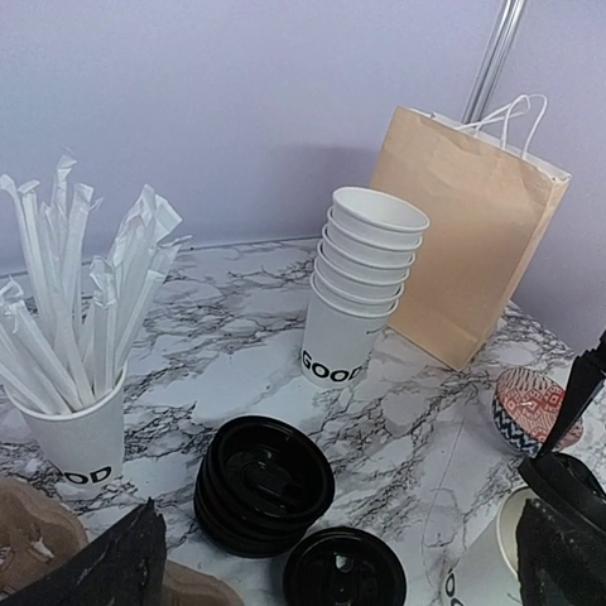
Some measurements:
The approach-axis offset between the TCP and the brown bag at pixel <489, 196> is 38.3 cm.
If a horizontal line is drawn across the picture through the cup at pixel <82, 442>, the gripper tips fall below it.
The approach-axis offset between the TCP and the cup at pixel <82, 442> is 11.6 cm.
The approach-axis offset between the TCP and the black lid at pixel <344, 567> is 11.5 cm.
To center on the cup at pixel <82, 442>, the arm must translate left.
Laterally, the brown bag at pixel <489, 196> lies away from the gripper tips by 16.4 cm right.
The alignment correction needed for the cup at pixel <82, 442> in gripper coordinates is 16.7 cm left and 8.9 cm down.
